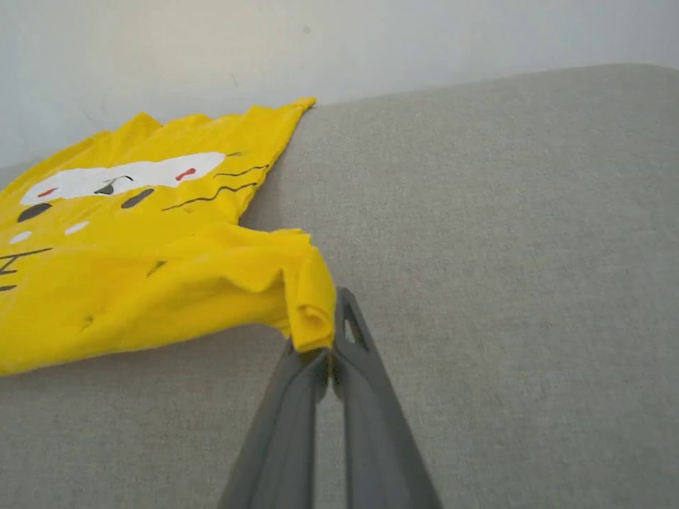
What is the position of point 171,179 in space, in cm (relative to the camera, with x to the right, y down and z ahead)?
(-15.5, -7.0, 31.8)

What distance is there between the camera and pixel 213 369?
21.4 cm

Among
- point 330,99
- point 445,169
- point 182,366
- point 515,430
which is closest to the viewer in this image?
point 515,430

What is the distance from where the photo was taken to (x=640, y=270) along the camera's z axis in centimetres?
21.2

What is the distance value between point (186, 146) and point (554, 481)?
1.377 feet

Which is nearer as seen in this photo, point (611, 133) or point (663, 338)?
point (663, 338)

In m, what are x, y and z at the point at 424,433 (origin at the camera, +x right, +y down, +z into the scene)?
(0.044, 0.092, 0.180)

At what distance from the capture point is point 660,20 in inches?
18.71

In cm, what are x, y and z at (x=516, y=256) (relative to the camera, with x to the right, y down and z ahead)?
(11.4, 0.1, 22.7)

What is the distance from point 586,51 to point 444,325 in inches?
21.73

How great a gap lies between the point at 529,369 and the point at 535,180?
15.3cm

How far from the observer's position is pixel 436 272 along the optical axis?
22.8cm

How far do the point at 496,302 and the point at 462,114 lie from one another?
0.730ft

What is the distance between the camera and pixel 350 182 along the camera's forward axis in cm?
29.8

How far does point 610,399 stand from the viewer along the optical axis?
17.4 cm

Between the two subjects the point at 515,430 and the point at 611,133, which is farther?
the point at 611,133

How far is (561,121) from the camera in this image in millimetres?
322

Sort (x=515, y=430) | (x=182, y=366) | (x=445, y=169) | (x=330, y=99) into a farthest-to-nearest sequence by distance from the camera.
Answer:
(x=330, y=99) → (x=445, y=169) → (x=182, y=366) → (x=515, y=430)

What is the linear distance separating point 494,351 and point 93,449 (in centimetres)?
23.8

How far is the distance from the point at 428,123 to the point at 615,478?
0.30m

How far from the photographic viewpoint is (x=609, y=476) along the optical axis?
0.16 meters

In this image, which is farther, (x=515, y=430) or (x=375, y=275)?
(x=375, y=275)

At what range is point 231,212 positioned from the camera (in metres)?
0.26
